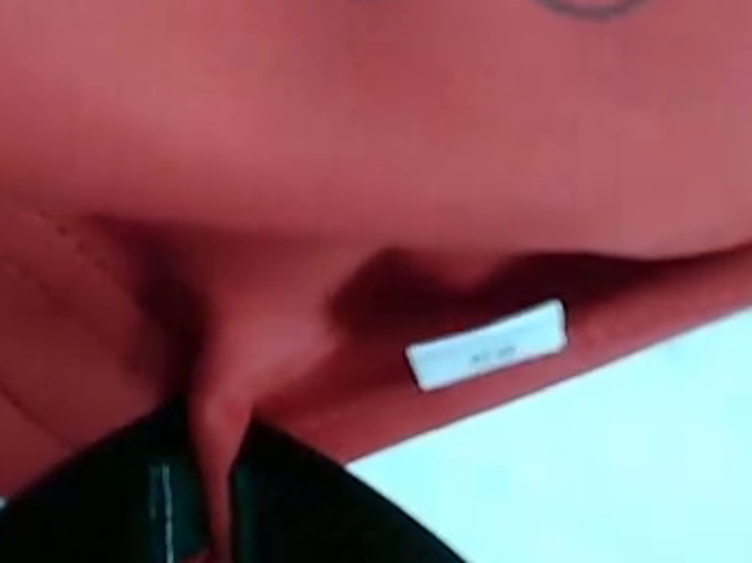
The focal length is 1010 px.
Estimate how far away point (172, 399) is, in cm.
12.4
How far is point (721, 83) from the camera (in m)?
0.115
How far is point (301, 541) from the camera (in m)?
0.101
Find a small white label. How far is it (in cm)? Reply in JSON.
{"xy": [483, 348], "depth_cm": 12.1}
